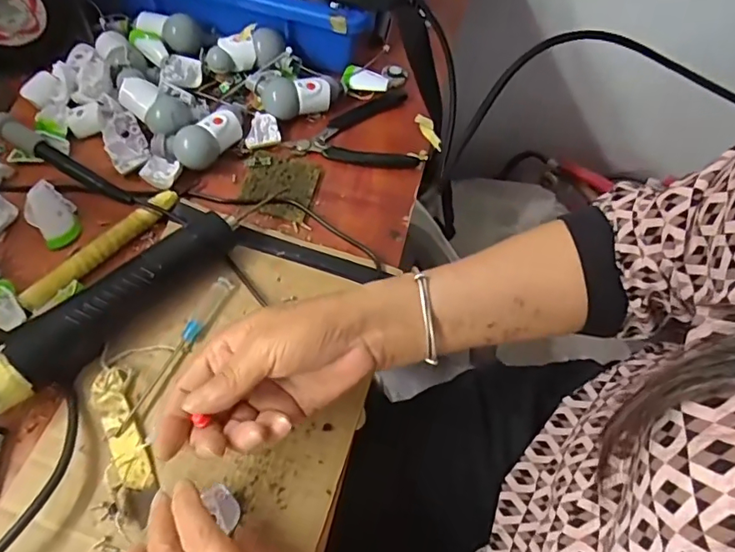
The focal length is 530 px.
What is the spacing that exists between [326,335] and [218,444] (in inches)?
3.23

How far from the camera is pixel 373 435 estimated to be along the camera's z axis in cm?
49.5

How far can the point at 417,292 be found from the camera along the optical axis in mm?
333

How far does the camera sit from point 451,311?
13.25 inches

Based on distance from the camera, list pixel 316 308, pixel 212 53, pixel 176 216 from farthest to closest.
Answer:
pixel 212 53, pixel 176 216, pixel 316 308

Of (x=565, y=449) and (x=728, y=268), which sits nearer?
(x=728, y=268)

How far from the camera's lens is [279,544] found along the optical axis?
12.82 inches

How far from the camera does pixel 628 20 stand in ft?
2.551

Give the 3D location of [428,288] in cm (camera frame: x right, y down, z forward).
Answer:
(3.9, 0.8, 33.4)

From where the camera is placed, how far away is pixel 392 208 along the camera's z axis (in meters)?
0.455

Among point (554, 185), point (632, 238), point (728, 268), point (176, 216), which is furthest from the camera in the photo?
point (554, 185)

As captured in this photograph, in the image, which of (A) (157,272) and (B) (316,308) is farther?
(A) (157,272)

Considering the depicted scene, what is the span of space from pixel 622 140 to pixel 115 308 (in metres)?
0.880

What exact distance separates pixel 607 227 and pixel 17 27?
51.1cm

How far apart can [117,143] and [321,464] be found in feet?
1.026

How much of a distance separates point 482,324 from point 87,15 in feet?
1.484

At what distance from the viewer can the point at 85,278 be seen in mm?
395

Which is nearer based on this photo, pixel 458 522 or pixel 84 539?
pixel 84 539

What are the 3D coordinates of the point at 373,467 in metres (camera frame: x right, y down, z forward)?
(0.006, 0.175, 0.487)

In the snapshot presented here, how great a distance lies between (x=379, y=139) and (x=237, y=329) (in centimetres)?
24.2

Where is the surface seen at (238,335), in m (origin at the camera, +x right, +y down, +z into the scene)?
(-0.076, 0.035, 0.312)

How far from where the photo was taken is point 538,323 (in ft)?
1.162

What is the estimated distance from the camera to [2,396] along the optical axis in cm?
31.9
